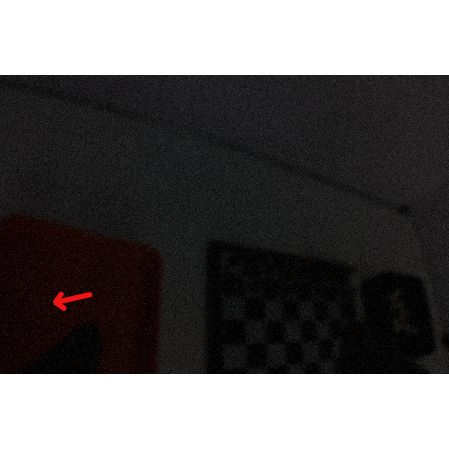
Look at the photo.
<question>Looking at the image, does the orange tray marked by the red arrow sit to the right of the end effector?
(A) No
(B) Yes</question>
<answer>(A)</answer>
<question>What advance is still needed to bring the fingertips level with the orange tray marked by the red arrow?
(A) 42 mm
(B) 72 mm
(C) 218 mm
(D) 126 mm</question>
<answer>(D)</answer>
